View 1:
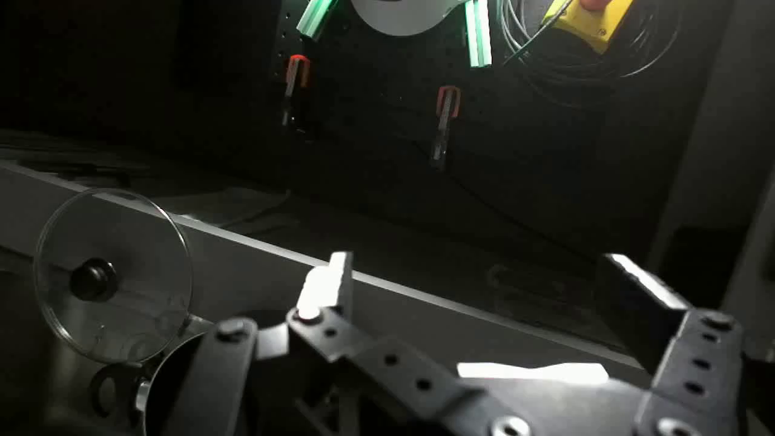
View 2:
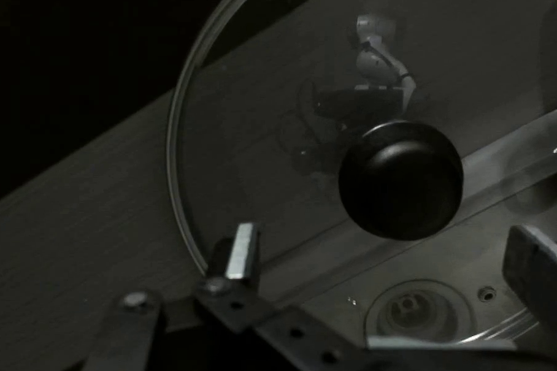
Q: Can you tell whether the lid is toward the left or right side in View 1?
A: Left.
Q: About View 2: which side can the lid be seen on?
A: Right.
